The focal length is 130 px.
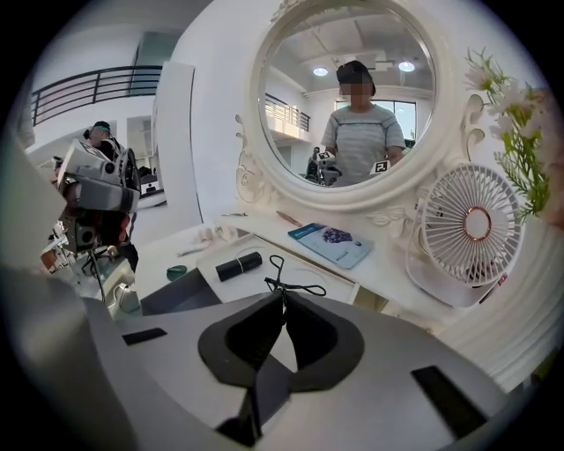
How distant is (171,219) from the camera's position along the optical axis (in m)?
0.863

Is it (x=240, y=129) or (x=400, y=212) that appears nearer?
(x=400, y=212)

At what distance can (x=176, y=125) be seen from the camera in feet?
2.189

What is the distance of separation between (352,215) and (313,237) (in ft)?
0.324

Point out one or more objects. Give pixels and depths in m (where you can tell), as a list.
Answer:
- box [211, 255]: 0.234 m
- curler [290, 284]
- lipstick tube [240, 265]: 0.198 m

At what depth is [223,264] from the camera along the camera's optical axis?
192 millimetres

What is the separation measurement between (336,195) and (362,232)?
0.100m

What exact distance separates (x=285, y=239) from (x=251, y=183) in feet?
0.806

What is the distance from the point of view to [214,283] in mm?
184

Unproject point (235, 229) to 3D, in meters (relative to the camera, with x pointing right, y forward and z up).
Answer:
(-0.143, 0.381, -0.009)

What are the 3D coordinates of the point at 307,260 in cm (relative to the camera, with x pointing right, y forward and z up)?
(4.6, 24.7, -6.5)

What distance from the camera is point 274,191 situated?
387mm

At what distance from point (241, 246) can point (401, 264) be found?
310 millimetres

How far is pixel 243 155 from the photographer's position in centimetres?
41.3

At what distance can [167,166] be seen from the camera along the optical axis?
0.737 m

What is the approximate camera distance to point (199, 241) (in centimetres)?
41.4

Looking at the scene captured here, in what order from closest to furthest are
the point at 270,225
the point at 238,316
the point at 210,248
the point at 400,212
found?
1. the point at 238,316
2. the point at 400,212
3. the point at 270,225
4. the point at 210,248

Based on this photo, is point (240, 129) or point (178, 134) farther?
point (178, 134)
